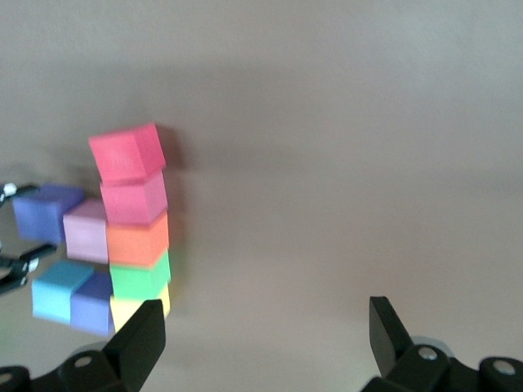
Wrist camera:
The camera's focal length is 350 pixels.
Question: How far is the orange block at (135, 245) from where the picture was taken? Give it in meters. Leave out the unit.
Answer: 0.472

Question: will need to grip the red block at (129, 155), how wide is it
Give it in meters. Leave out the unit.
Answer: 0.080

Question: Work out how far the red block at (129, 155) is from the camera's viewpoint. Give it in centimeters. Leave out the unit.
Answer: 42.5

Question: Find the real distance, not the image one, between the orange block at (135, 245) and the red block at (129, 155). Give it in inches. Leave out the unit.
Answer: 5.1

